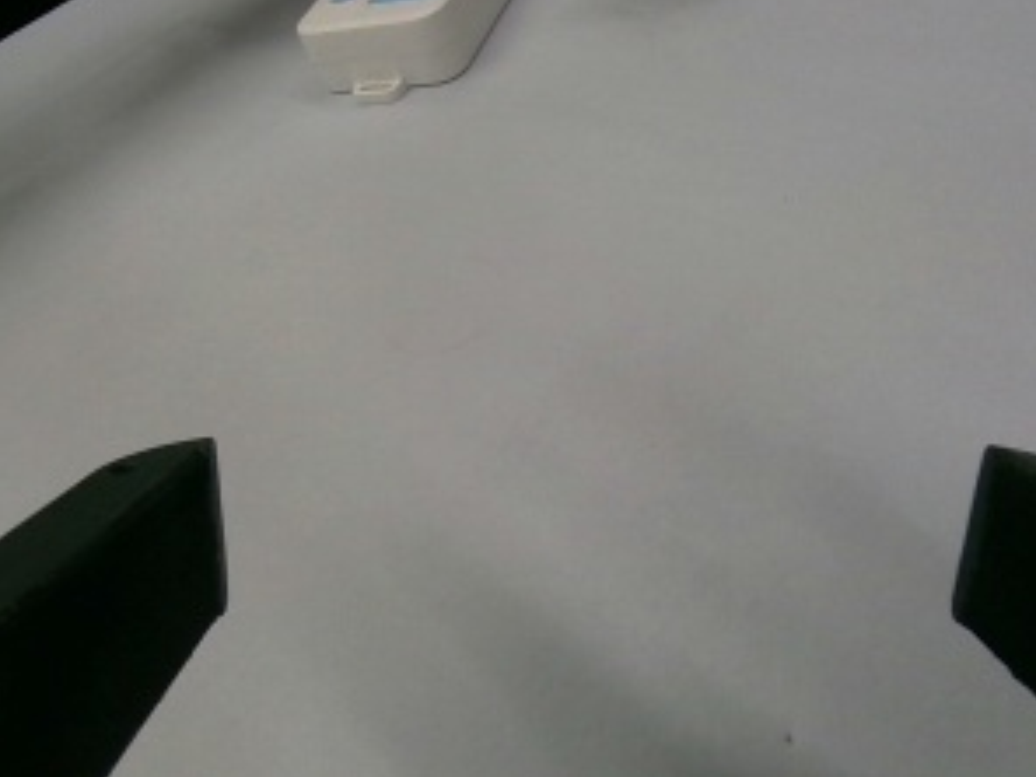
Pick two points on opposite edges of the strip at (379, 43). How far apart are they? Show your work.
Physical size ~ 7.2 cm
Edge pixels: (302, 43), (481, 43)
Size in the image = 481 - 302 = 179 px
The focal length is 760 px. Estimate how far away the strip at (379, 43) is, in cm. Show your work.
Distance from the camera = focal length * physical size / size in the image = 760 * 7.2 / 179 = 30.6 cm
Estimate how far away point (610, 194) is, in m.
0.234
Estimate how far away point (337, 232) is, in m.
0.263
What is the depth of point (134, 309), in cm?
27.1
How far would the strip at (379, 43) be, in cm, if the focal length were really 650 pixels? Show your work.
Distance from the camera = focal length * physical size / size in the image = 650 * 7.2 / 179 = 26.1 cm
